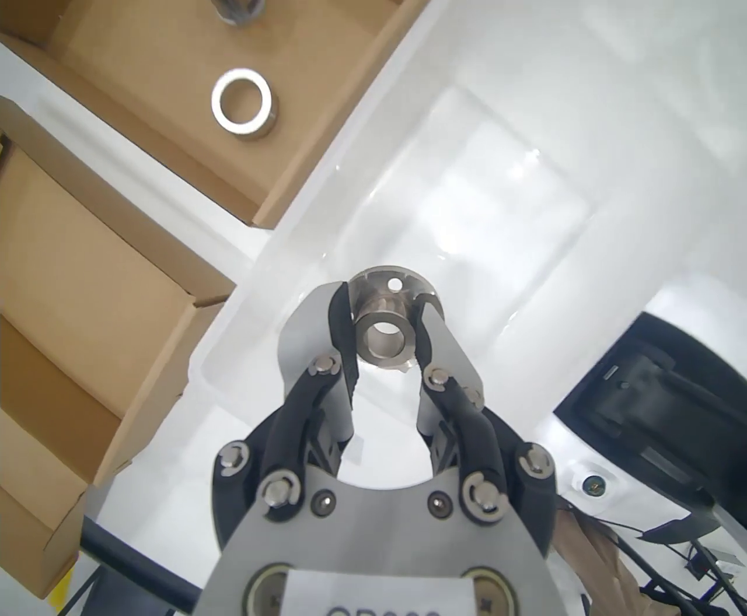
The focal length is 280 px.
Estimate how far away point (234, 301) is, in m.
0.17
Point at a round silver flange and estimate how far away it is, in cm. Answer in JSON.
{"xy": [382, 294], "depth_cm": 13.5}
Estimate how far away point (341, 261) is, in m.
0.25
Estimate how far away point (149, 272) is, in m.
0.25
